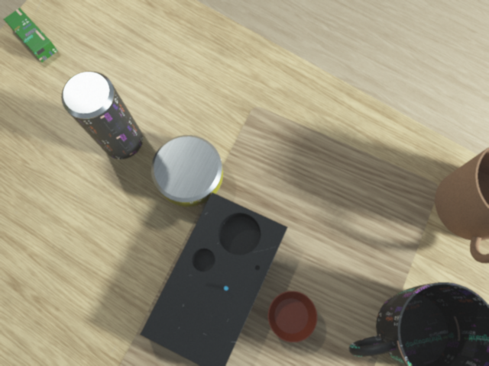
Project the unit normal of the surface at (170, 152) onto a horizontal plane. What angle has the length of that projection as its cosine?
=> 90°
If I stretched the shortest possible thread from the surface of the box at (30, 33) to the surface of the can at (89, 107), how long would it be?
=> 14 centimetres
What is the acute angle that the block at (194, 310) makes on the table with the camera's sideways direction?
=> 65°
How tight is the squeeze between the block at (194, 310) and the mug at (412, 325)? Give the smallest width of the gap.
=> 11 centimetres
